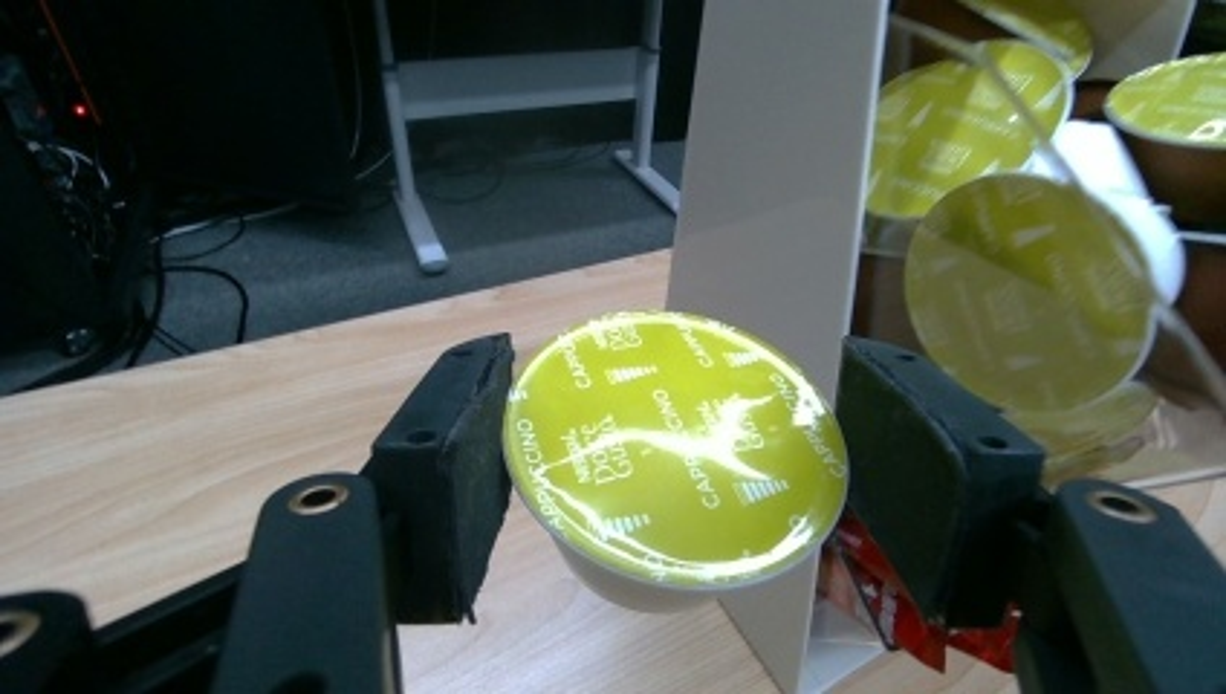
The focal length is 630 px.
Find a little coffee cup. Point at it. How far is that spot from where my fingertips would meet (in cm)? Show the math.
Where the fingertips would meet: pixel (666, 389), depth ≈ 11.4 cm
Little coffee cup: pixel (675, 440), depth ≈ 8.9 cm
Ahead = object depth - fingertip depth = 8.9 - 11.4 = -2.5 cm
Right of the fingertips ≈ -0.1 cm
Down from the fingertips ≈ 0.6 cm
Total distance = √(ahead² + right² + down²) = √((-2.5)² + (-0.1)² + 0.6²) = 2.6 cm
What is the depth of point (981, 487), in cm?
6.7
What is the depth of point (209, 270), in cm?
149.3
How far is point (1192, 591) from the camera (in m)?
0.05
